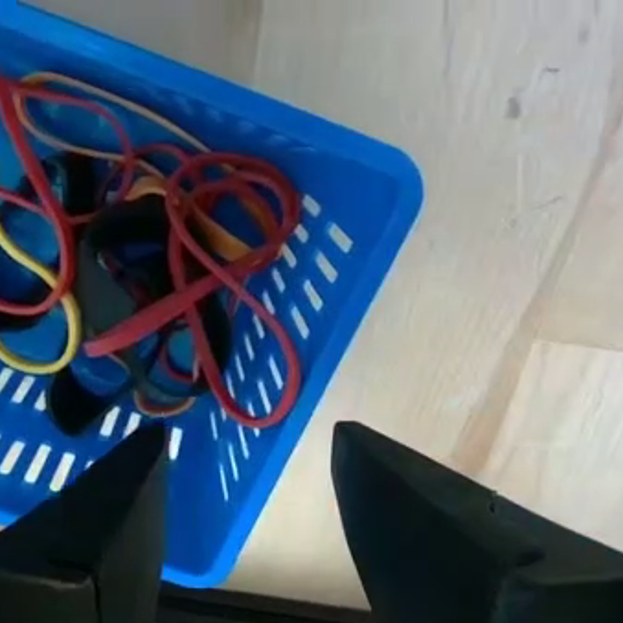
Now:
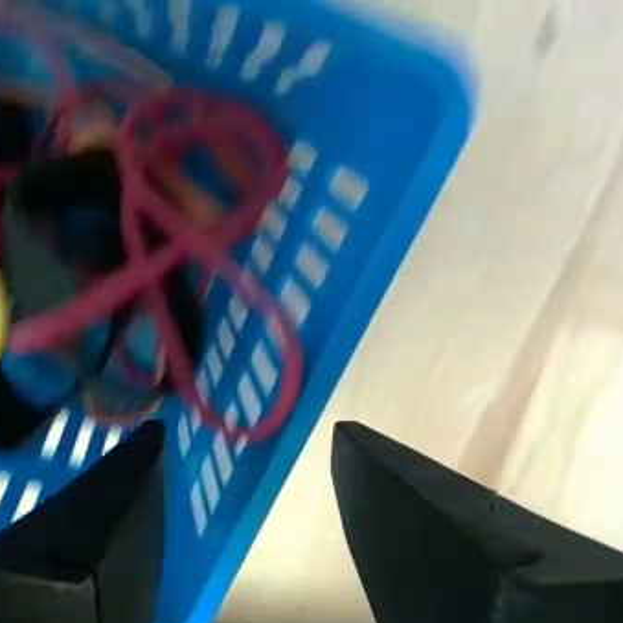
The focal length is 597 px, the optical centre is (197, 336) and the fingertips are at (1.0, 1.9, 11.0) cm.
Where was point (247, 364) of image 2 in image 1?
[262, 370]
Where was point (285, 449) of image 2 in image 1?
[287, 435]
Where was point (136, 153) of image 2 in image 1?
[180, 201]
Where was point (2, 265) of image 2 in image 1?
[75, 289]
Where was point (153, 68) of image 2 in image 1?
[192, 140]
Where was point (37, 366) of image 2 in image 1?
[98, 368]
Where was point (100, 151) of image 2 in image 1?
[152, 199]
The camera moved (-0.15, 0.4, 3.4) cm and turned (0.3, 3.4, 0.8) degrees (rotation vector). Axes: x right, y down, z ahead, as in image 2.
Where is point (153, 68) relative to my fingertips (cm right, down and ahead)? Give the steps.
In image 1: (192, 140)
Lens distortion: small
Corrected for the turn = (192, 140) rotated by (-0.3, -3.4, -0.8) degrees = (154, 143)
Parallax in y = 143 - 68 = 75 px
Pixels from centre = 143 - 336 = -193 px
Depth = (focal length × move down - pixels from centre × move ahead) / parallax = (597 × 0.4 - (-193) × 3.4) / 75 = (238.8 - (-656.2)) / 75 = 895 / 75 = 11.9 cm
Right of the camera = (x - centre x) × depth / focal length = (153 - 197) × 11.9 / 597 = -0.9 cm
Down from the camera = (y - centre y) × depth / focal length = (68 - 336) × 11.9 / 597 = -5.3 cm
From the fingertips = (right, down, depth) - fingertips = (-0.9, -5.3, 11.9) - (1.0, 1.9, 11.0) = (-1.9, -7.2, 0.9) cm
Between the fingers? no
